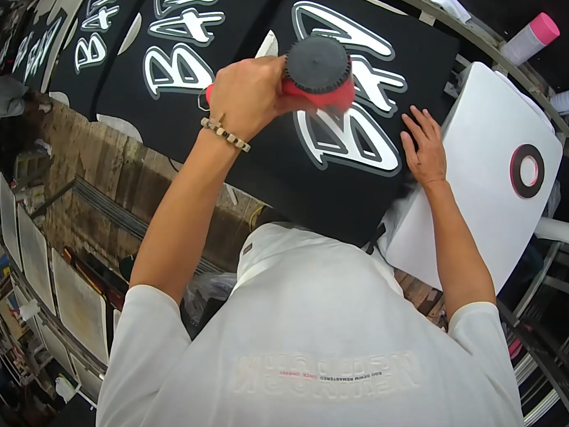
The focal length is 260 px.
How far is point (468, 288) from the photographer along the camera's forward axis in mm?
294

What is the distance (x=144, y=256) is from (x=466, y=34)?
797 millimetres

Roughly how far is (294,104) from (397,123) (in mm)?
282

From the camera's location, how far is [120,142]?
1.435m

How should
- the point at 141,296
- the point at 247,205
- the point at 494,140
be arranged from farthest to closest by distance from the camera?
the point at 247,205, the point at 494,140, the point at 141,296

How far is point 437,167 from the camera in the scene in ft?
1.434

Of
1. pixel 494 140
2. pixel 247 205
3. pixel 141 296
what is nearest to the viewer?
pixel 141 296

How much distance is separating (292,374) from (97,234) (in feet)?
6.825

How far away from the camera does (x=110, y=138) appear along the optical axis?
4.727 feet

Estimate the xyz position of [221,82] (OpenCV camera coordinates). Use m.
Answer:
(-0.075, -0.154, 0.266)

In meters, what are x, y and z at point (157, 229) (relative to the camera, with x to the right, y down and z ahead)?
(-0.156, 0.019, 0.286)

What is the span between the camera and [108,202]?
1543mm

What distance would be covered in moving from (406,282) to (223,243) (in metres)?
1.098

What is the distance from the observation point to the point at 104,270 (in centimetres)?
170.5

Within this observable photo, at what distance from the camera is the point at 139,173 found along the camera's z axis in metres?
1.483

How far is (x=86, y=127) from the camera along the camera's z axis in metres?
1.442

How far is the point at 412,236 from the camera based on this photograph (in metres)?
0.525

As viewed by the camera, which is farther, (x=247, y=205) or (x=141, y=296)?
(x=247, y=205)

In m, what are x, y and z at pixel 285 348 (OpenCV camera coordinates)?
(0.000, 0.132, 0.226)

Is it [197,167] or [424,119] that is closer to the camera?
[197,167]

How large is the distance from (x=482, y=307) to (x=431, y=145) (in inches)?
12.50

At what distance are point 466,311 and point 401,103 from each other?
1.374 feet

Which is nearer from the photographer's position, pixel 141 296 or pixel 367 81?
pixel 141 296
